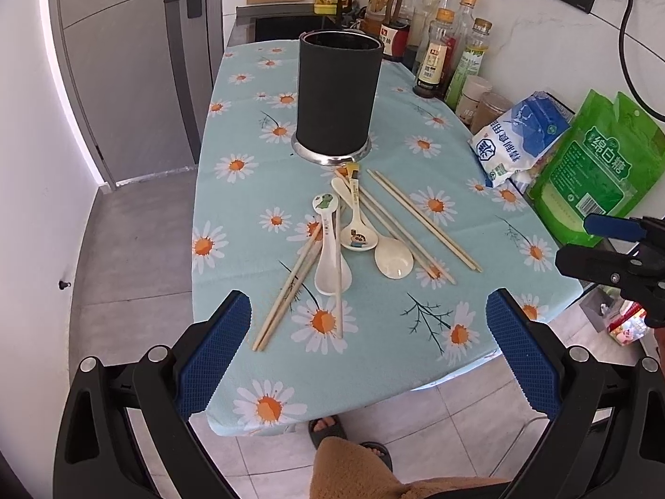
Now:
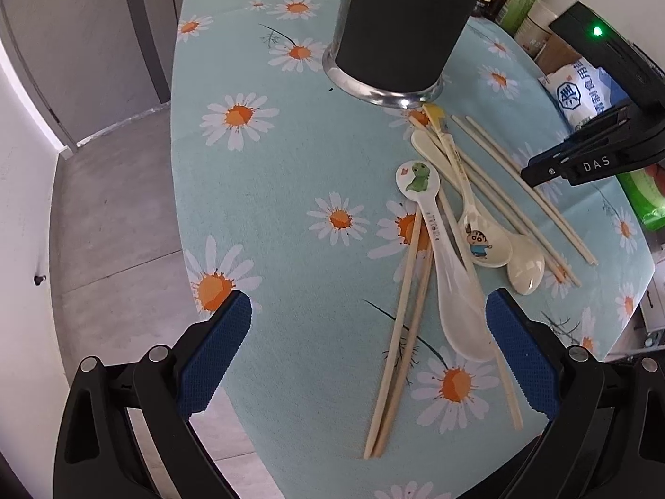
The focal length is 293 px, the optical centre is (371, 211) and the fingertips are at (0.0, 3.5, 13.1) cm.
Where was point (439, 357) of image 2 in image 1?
[315, 300]
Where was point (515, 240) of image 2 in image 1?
[385, 240]
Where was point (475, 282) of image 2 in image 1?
[345, 259]
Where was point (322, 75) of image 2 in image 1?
[289, 146]
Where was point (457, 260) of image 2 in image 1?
[336, 245]
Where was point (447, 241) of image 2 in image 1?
[331, 235]
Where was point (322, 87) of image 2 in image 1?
[287, 153]
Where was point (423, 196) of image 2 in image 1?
[324, 211]
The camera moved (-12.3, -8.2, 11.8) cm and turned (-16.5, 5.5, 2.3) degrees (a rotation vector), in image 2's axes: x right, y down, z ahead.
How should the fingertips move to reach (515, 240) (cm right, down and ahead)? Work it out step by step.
Match in image 1: (385, 240)
Lens distortion: too large to triangulate
Depth by eye ~ 19.9 cm
Right of the camera ~ 10.7 cm
Down from the camera ~ 2.1 cm
From the fingertips = (right, down, depth) - fingertips = (10.7, 2.1, 19.9) - (0.0, 3.5, 13.1) = (10.7, -1.4, 6.8) cm
If I closed now, would that point be between the fingertips? no
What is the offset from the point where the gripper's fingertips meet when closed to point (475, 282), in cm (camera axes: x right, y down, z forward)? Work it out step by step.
Match in image 1: (345, 259)
Lens distortion: small
With the camera's turn undone = (345, 259) rotated by (16.5, -5.5, -2.3) degrees = (317, 176)
Shift in x = 317 - 475 = -158 px
Pixels from centre = 317 - 371 = -54 px
Depth = (focal length * move right - pixels from centre * move ahead) / shift = (293 * (-12.3) - (-54) * 11.8) / (-158) = (-3603.9 - (-637.2)) / (-158) = -2966.7 / (-158) = 18.8 cm
Right of the camera ~ 7.1 cm
Down from the camera ~ 4.9 cm
From the fingertips = (right, down, depth) - fingertips = (7.1, 4.9, 18.8) - (0.0, 3.5, 13.1) = (7.1, 1.4, 5.7) cm
If I closed now, would that point be between the fingertips? no
